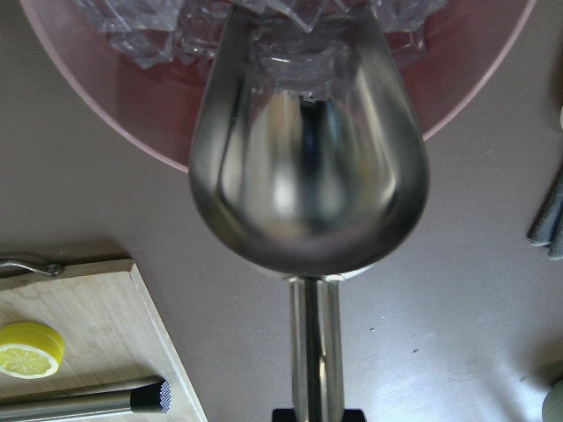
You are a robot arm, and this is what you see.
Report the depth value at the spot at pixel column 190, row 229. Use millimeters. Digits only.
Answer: 343
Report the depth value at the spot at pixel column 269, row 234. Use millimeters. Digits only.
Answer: 139
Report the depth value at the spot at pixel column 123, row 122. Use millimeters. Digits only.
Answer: 179
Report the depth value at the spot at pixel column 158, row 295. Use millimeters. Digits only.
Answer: 389
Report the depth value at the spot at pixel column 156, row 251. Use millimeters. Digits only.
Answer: 355
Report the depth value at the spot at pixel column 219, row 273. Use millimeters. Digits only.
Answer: 378
